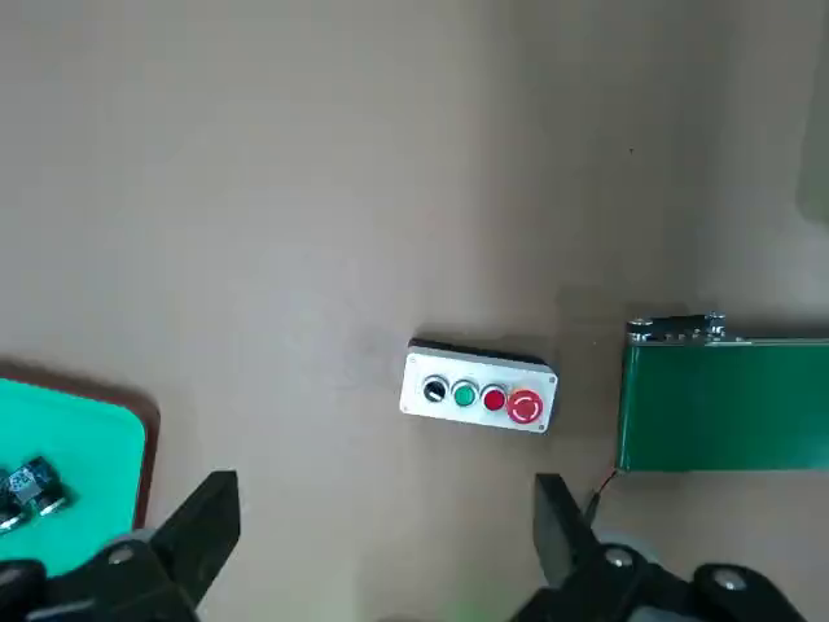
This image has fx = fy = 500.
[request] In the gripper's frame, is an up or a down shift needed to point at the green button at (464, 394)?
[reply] down
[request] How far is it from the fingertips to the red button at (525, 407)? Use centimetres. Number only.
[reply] 41.1
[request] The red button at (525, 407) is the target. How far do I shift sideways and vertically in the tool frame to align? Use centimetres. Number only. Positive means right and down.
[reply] 11.9, 9.5
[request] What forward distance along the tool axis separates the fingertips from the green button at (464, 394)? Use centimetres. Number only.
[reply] 39.1
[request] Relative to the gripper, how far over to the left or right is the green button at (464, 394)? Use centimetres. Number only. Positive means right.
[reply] 5.4
